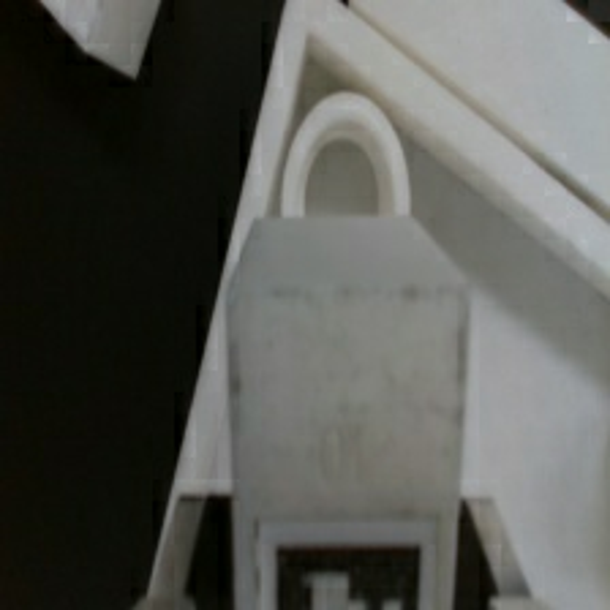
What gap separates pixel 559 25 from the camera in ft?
0.357

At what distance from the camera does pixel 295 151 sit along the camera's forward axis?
4.29 inches

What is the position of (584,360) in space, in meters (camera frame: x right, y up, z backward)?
(0.090, -0.011, -0.142)

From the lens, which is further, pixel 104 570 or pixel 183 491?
pixel 104 570

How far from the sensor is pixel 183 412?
14.6cm

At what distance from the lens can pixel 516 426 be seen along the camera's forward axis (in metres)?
0.144

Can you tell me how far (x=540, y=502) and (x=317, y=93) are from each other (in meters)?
0.107

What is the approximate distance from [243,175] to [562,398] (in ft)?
0.370

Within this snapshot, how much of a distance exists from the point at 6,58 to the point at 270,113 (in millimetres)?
93

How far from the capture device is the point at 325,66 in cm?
12.1

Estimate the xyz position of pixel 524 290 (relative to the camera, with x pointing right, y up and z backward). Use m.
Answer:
(0.070, 0.002, -0.140)

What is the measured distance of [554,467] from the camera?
0.145 m

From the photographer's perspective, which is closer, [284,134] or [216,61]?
[284,134]

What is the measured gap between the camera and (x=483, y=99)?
11.0cm

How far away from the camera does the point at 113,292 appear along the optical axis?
0.142 metres

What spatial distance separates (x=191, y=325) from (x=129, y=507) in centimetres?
4.3

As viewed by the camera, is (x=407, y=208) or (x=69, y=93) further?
(x=69, y=93)

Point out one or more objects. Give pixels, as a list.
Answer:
- table leg (341,355)
